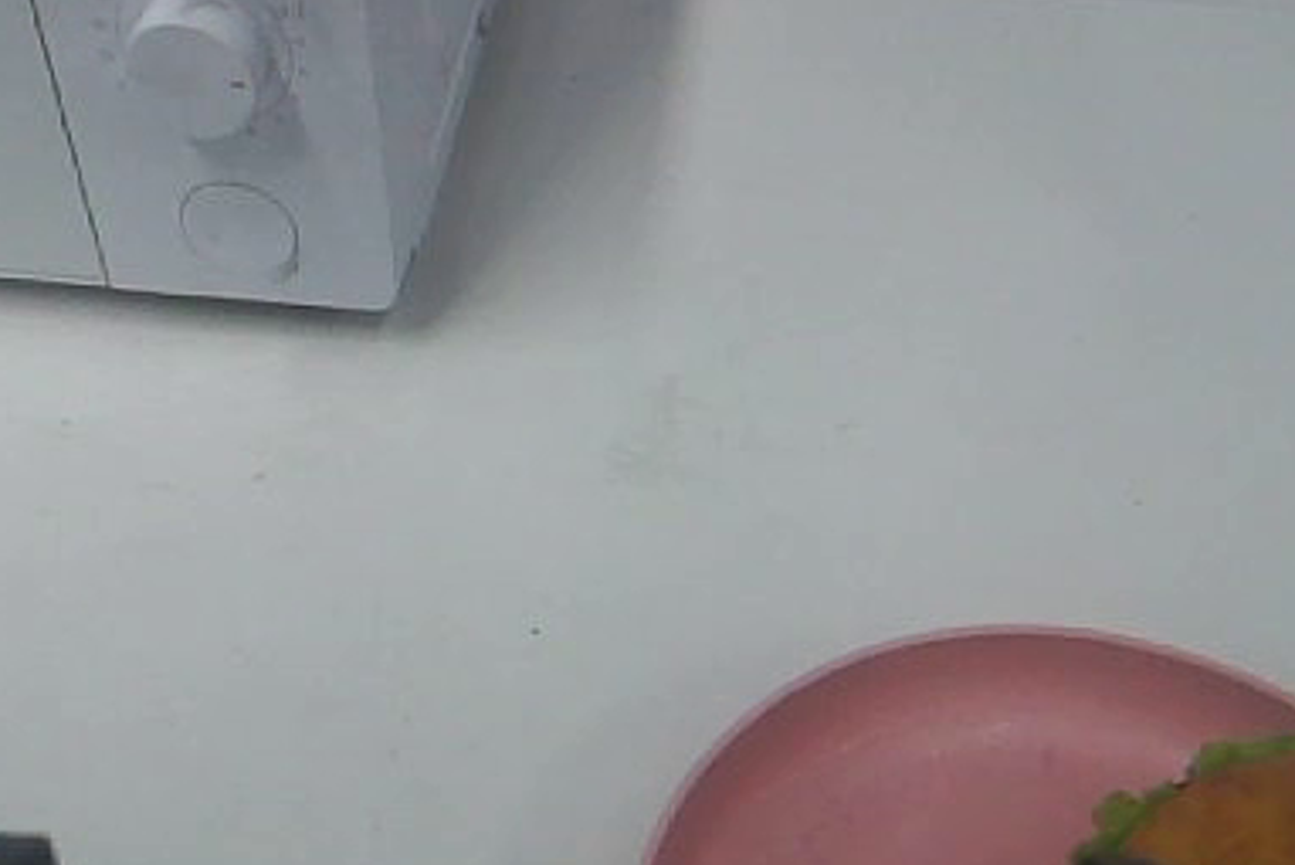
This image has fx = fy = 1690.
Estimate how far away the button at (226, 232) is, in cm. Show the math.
Real size: about 3.5 cm
Endpoints: (184, 232), (296, 232)
Size in the image = 296 - 184 = 112 px
Depth = focal length * real size / size in the image = 1690 * 3.5 / 112 = 52.8 cm
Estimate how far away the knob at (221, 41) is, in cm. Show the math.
Real size: about 3.3 cm
Endpoints: (166, 97), (252, 11)
Size in the image = sqrt((252 - 166)^2 + (97 - 11)^2) = 122 px
Depth = focal length * real size / size in the image = 1690 * 3.3 / 122 = 45.7 cm
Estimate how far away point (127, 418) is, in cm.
52.2
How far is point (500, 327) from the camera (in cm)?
54.8
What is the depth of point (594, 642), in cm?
46.2
